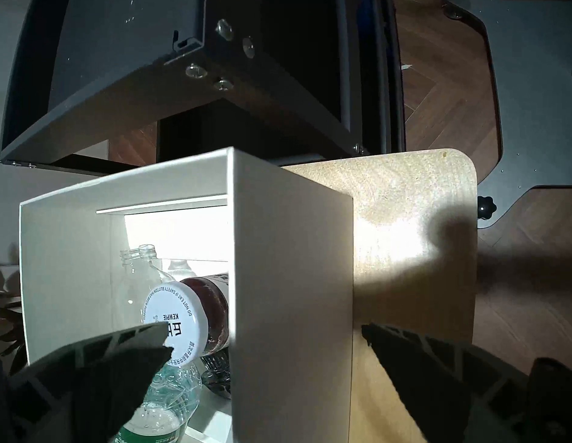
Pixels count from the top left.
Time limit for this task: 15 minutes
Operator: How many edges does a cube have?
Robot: A cube has 12 edges.
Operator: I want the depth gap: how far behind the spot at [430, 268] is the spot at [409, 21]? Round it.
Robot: 28 inches
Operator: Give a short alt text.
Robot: A robot gripper's view of an open white box holding a jar and clear bottles, on a light wooden surface.
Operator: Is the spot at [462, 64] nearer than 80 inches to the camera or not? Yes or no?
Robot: Yes
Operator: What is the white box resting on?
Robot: a light wooden surface
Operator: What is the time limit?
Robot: The time limit is 15 minutes.
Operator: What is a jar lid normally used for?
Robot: It seals a jar to keep its contents fresh and stop them spilling.
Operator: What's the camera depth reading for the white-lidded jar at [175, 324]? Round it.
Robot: 7 inches
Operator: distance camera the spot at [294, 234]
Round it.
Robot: 5 inches
